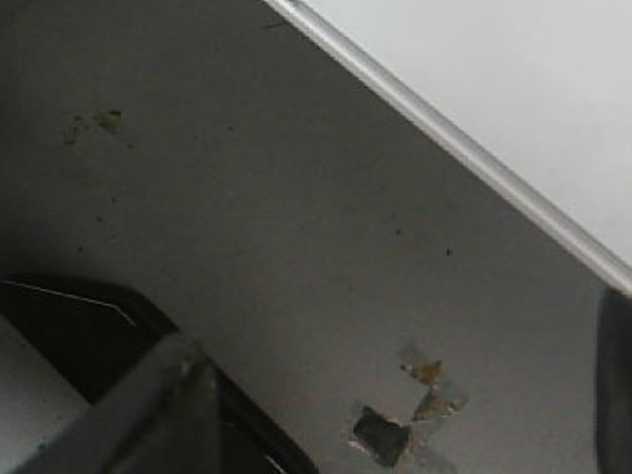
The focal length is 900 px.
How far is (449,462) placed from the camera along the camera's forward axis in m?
1.078

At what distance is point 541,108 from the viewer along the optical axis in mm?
416

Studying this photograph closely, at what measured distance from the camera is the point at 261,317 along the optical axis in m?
1.135

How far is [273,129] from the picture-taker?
1182 mm

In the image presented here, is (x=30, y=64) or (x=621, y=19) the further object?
(x=30, y=64)

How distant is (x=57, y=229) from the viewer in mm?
1186

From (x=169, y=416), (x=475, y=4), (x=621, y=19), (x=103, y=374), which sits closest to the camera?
(x=169, y=416)

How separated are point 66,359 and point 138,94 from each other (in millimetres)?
390

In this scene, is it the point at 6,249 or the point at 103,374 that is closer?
the point at 103,374

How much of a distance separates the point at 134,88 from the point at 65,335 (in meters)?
0.367

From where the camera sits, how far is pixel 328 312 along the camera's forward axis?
1128 mm

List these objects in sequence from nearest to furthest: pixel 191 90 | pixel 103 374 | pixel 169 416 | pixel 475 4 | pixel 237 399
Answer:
pixel 169 416, pixel 475 4, pixel 103 374, pixel 237 399, pixel 191 90

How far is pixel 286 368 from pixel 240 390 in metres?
0.059

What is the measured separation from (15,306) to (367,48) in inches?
26.22

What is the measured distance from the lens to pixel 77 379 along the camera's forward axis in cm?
96.7

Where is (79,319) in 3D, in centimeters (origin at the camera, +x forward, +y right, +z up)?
(103.4, -25.7, -8.8)

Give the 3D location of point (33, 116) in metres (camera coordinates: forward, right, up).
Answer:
(1.220, -0.370, 0.161)

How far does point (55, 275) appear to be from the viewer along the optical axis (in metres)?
1.171

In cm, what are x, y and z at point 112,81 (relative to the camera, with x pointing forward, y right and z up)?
(121.9, -27.0, 20.8)

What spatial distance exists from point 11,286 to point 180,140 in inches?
11.09

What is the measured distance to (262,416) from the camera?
3.599ft

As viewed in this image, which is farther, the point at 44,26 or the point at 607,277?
the point at 44,26

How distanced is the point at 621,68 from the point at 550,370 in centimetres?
76.2
